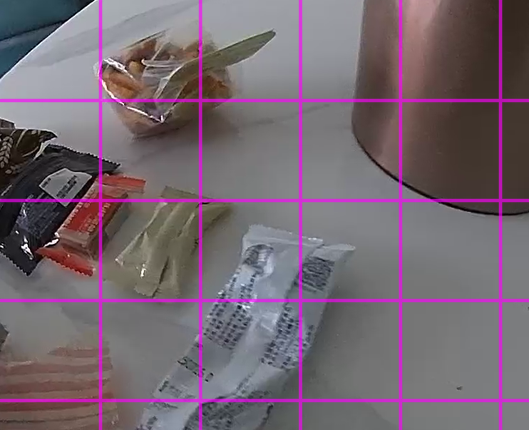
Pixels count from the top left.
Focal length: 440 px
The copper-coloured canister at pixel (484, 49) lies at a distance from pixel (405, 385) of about 14.8cm.
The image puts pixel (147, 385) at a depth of 16.7cm.
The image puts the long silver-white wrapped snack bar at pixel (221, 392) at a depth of 14.6cm.
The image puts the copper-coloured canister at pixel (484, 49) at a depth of 16.5cm.
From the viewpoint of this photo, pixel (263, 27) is 40.0cm away.
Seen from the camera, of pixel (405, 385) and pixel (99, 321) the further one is pixel (99, 321).
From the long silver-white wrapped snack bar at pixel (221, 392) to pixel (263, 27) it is 35.5cm.
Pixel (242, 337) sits 16.4cm from the camera.
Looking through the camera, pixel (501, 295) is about 18.5cm away.
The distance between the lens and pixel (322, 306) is 16.4cm.
